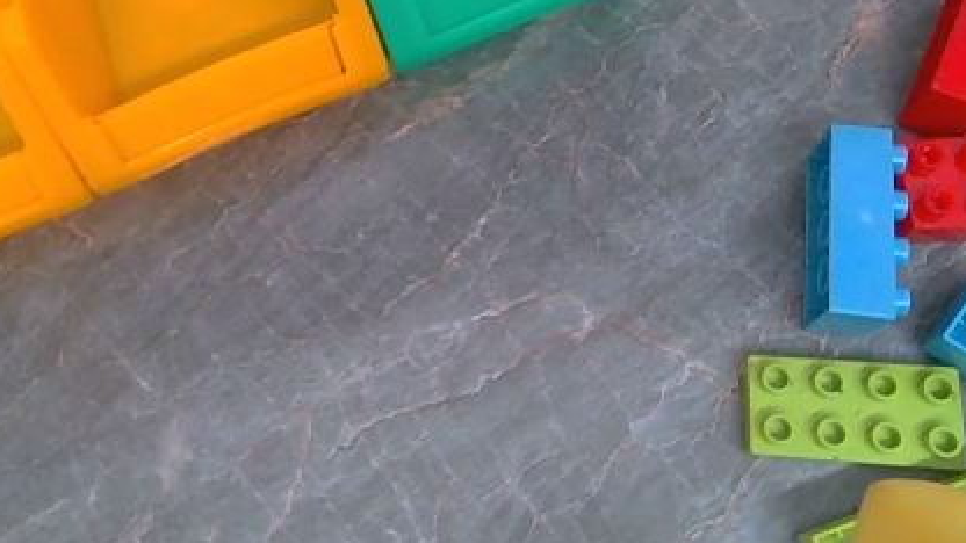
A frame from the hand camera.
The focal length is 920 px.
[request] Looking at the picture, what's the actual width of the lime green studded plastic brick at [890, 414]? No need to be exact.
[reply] 3 cm
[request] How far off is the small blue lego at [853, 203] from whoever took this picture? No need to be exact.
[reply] 29 cm
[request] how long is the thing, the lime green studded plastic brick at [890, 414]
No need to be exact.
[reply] 6 cm
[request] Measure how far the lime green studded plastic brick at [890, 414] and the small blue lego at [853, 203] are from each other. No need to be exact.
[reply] 7 cm
